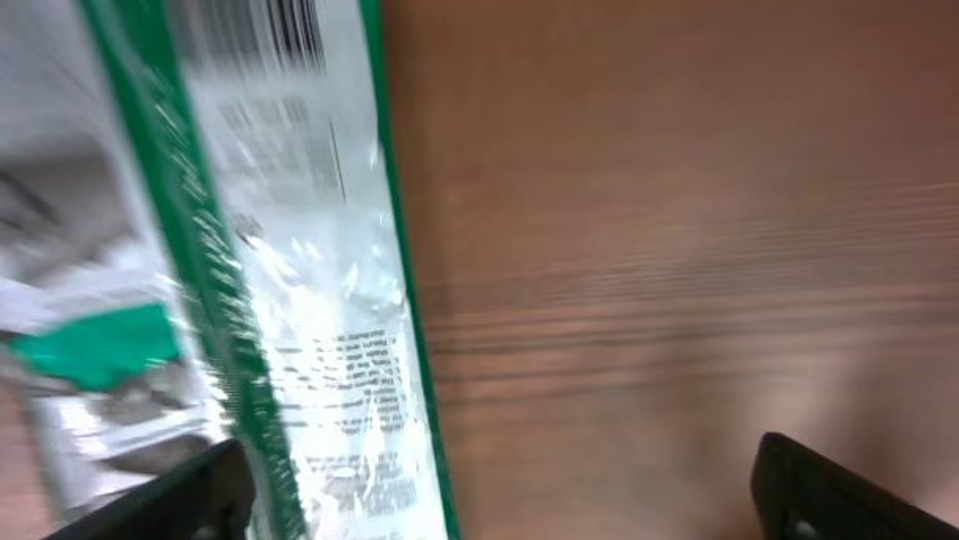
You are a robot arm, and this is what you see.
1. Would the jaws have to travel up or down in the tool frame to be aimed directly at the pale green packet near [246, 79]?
Shift up.
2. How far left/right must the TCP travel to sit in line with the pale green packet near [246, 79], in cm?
I'd say 7.2 centimetres to the left.
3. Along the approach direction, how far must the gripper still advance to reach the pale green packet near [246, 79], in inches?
About 3.2 inches along the axis.
